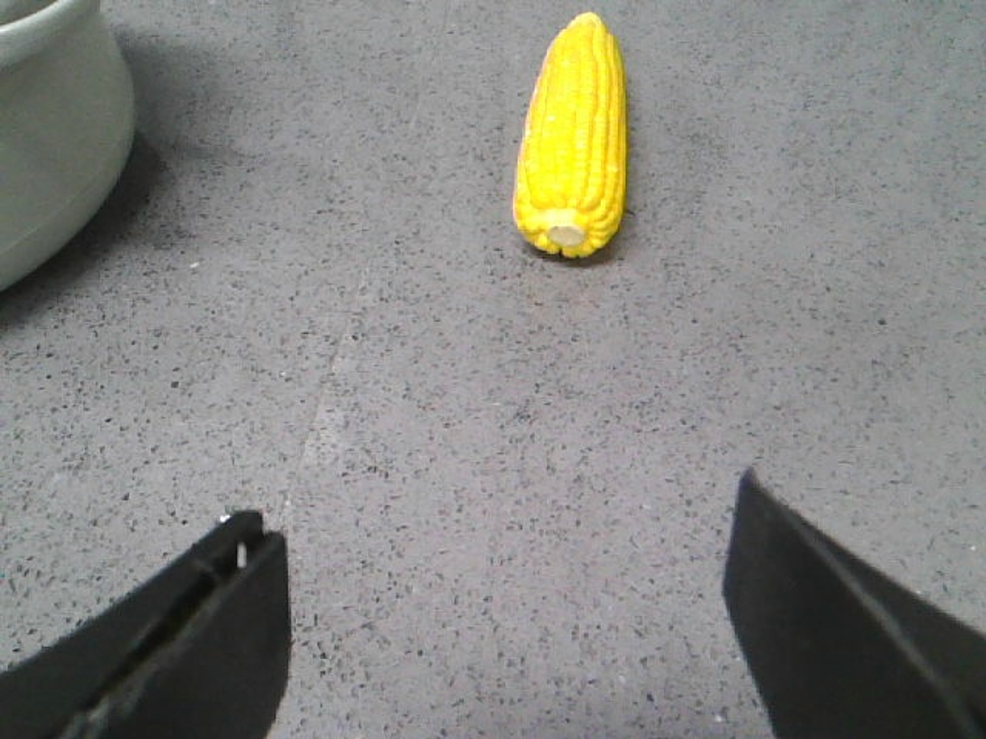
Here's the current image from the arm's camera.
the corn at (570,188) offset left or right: 3.2 centimetres to the right
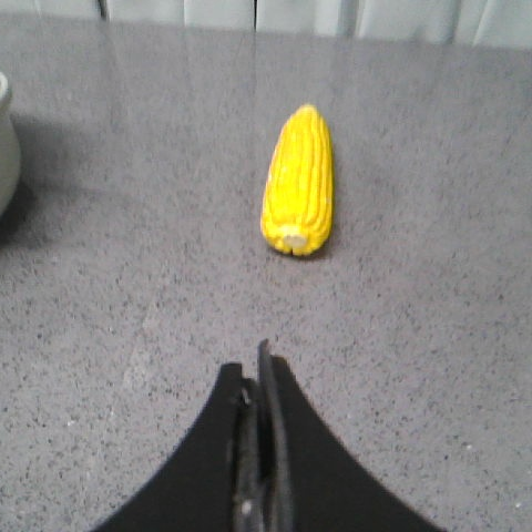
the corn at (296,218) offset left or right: 3.1 centimetres to the right
